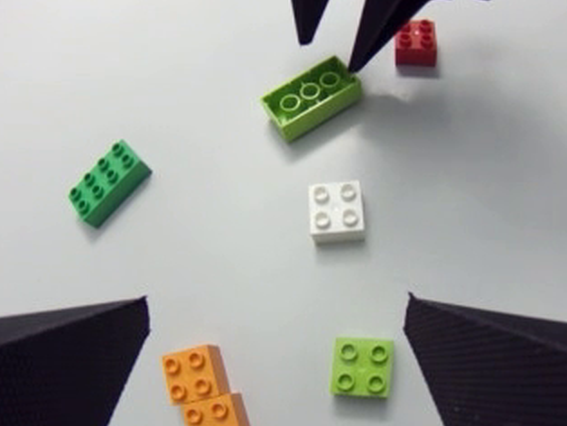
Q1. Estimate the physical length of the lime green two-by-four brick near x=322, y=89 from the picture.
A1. about 63 mm

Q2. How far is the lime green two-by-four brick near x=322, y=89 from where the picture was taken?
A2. about 272 mm

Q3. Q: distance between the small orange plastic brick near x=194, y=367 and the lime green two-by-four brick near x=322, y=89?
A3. about 196 mm

